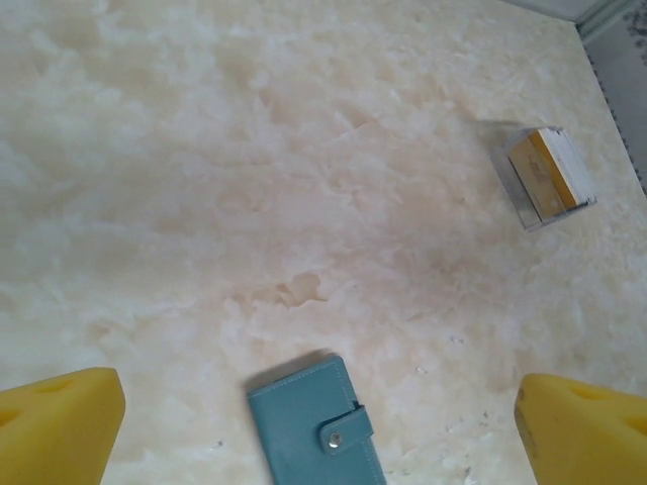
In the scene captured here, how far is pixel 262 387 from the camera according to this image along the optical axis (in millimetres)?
284

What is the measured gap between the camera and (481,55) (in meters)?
0.54

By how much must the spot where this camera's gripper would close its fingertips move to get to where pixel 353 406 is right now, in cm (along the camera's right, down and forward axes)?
(2.6, 8.6, 20.3)

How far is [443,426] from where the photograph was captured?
34.0cm

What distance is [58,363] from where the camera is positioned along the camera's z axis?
0.25 m

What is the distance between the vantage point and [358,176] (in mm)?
389

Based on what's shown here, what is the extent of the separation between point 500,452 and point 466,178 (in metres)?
0.28

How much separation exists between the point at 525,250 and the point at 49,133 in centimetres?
47.3

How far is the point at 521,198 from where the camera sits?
479 millimetres

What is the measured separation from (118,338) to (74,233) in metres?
0.08

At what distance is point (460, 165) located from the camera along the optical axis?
0.45 m

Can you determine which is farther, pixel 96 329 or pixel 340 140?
pixel 340 140

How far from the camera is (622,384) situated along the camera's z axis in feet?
1.47

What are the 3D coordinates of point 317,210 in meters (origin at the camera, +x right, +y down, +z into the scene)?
(0.001, -0.032, 0.358)

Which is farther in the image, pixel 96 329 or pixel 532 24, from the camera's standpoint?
pixel 532 24

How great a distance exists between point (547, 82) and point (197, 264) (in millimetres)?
586

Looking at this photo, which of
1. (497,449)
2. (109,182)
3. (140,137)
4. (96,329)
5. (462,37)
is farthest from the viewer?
(462,37)

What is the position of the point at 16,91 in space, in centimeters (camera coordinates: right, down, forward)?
(-22.0, -11.3, 28.8)

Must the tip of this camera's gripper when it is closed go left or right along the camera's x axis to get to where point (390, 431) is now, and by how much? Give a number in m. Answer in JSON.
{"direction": "right", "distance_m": 0.059}

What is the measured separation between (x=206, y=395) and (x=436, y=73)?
0.44 m

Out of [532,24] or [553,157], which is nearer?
[553,157]

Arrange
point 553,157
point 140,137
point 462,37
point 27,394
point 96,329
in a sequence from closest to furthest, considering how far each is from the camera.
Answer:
1. point 27,394
2. point 96,329
3. point 140,137
4. point 553,157
5. point 462,37

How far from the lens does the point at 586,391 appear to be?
0.265 ft

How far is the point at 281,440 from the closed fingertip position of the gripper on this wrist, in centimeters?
20.8

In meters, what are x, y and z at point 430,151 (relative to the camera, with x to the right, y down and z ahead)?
(0.126, -0.106, 0.442)

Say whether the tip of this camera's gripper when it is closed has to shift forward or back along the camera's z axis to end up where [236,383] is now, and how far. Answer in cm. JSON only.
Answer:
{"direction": "forward", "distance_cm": 19.1}

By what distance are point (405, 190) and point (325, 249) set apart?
0.12 m
